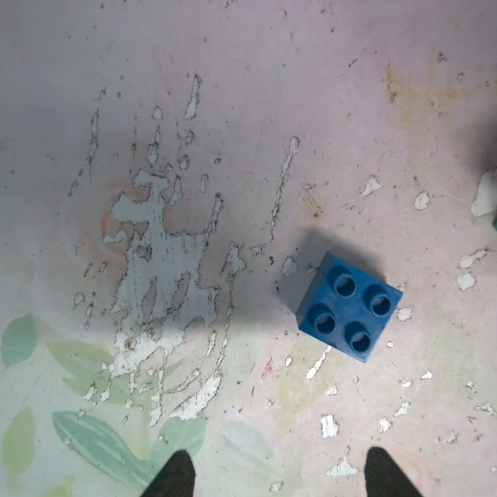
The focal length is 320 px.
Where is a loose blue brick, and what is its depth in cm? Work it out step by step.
Pixel: (348, 305)
Edges: (327, 344), (365, 272)
Apparent span = sqrt((365 - 327)^2 + (344 - 272)^2) = 81 px
Real span: about 3.1 cm
Distance = focal length * real span / apparent span = 320 * 3.1 / 81 = 12.2 cm
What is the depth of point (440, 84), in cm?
12.9
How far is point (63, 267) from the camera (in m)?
0.142
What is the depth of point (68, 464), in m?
0.159
